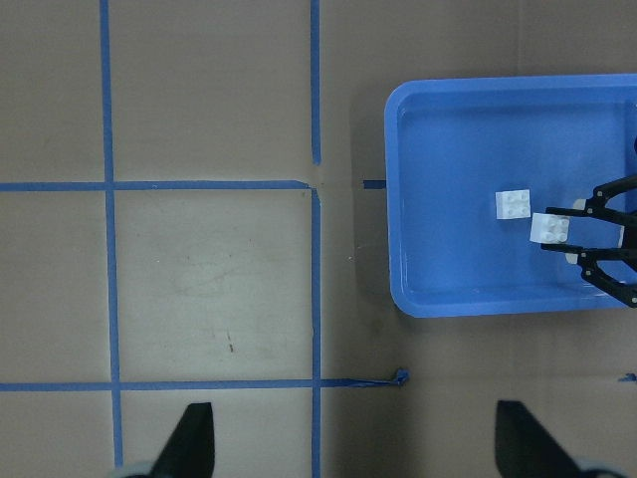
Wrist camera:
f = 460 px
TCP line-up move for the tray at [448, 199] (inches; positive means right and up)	(5.4, 2.6)
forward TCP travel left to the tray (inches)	15.5
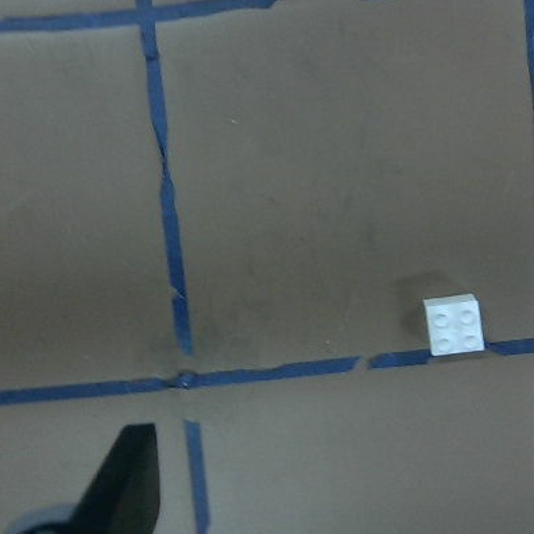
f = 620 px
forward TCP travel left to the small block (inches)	8.7
